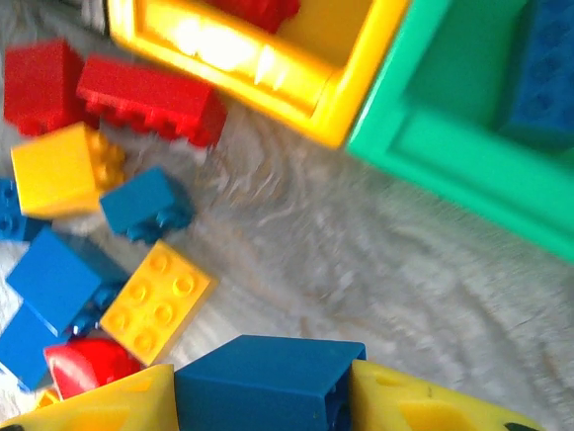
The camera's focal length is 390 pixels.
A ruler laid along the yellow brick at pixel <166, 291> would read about 4.9 centimeters.
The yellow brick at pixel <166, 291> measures 3.2 centimeters across.
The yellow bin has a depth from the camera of 15.0 centimeters.
